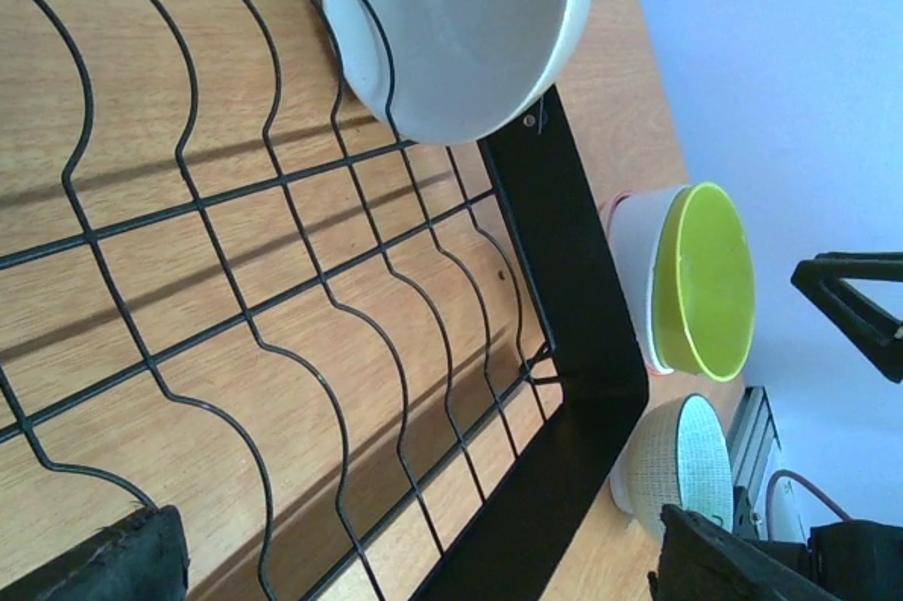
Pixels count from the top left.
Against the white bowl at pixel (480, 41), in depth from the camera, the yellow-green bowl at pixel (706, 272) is farther.
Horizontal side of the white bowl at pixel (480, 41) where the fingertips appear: left
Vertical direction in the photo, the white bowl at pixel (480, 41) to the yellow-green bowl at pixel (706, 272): down.
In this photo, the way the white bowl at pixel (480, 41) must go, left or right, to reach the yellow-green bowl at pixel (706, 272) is right.
